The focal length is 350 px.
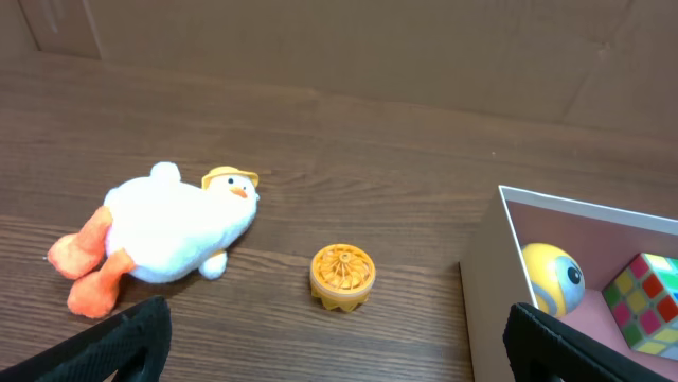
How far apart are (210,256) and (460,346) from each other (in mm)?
204

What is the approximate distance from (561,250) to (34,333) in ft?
1.26

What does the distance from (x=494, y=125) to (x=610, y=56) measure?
198mm

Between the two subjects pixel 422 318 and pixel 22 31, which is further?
pixel 22 31

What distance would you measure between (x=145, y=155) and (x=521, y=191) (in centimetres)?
39.1

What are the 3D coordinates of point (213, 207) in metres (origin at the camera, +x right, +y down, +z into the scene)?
(-0.100, 0.012, 0.270)

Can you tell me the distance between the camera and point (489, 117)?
59.6 cm

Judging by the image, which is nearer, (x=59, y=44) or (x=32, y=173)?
(x=32, y=173)

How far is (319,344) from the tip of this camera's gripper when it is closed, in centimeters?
17.0

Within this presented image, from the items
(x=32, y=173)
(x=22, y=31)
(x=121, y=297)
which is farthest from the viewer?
(x=22, y=31)

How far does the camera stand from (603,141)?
1.888 feet

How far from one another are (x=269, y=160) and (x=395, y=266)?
0.20 meters

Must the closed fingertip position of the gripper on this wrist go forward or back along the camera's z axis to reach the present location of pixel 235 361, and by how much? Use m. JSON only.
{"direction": "forward", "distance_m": 0.135}

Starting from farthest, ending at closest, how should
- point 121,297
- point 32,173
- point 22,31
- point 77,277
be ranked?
1. point 22,31
2. point 32,173
3. point 121,297
4. point 77,277

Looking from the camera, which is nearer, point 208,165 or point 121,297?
point 121,297

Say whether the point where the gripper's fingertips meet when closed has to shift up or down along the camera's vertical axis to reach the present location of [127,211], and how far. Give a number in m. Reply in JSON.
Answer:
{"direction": "up", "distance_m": 0.021}

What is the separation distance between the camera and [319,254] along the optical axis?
281 millimetres

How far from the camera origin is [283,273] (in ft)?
0.95

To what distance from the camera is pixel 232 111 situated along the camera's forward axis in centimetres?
50.0

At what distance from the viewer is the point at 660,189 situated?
477 millimetres

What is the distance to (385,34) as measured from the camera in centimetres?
53.1

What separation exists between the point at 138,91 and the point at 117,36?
125mm

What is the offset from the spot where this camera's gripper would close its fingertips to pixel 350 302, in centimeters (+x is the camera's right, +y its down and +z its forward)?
(0.8, 4.9, 16.3)

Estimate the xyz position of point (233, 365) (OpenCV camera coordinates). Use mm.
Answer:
(-71, 115, 228)

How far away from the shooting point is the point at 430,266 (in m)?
0.32

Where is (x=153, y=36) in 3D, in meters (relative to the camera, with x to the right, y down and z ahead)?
(-0.304, -0.252, 0.553)

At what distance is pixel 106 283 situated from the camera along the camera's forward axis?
23.1 cm
